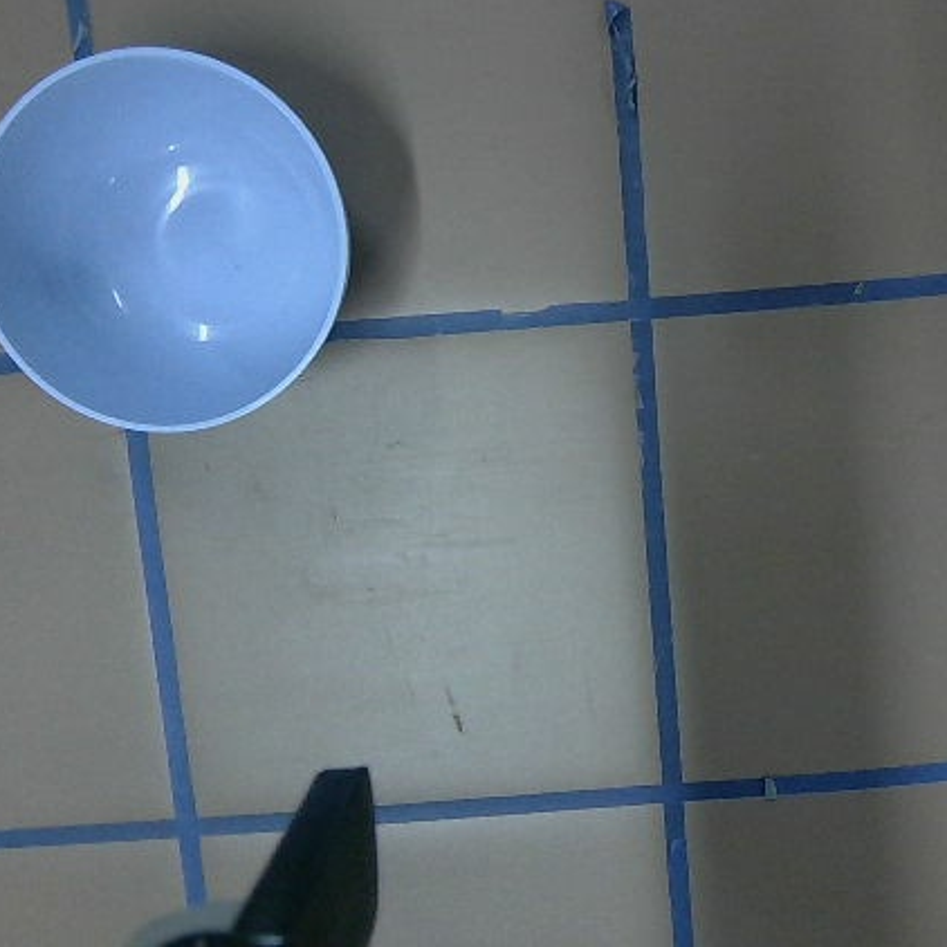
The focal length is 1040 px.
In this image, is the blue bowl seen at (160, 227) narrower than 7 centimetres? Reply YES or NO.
NO.
